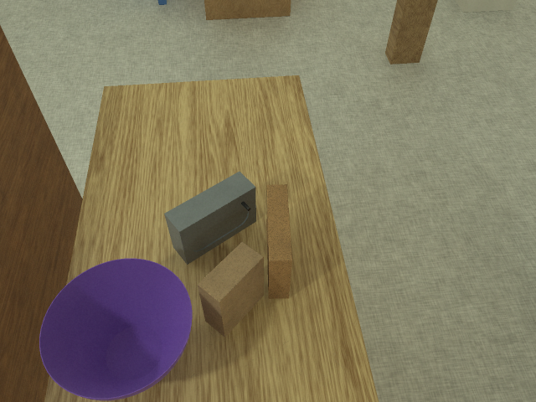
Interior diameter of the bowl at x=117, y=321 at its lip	23.3 cm
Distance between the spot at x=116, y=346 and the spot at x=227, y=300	23.7 cm
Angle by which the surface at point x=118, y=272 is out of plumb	20°
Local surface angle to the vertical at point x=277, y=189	90°
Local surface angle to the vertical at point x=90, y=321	33°
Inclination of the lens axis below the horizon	51°
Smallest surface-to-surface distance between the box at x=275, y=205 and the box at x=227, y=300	0.9 cm
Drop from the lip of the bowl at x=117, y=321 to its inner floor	12.5 cm
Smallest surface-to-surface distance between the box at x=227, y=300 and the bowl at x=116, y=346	1.8 cm
